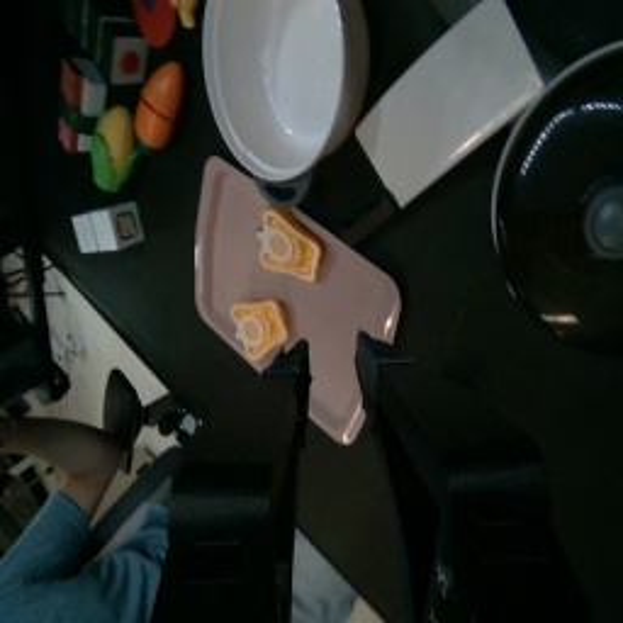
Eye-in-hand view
[request] Between pixel (514, 492) and pixel (410, 573), how much farther out is the latter in centimeters? Roughly is fine. Tell me briefly.
[reply] It's 3 centimeters farther away.
[request] distance camera pixel (249, 473)
Give it in centimeters. Roughly is fine. Tell me briefly.
[reply] It's 7 centimeters away.
[request] From the camera's point of view, which is nearer: pixel (261, 390) or pixel (259, 502)? Tell me briefly.
[reply] Pixel (259, 502), it seems.
[request] Distance between pixel (463, 553) and pixel (259, 502) please
Give it in centimeters. Roughly is fine. Tell me briefly.
[reply] The distance is about 4 centimeters.
[request] Range to pixel (237, 441) in centimeters? Roughly is fine. Tell me briefly.
[reply] 8 centimeters from the camera.
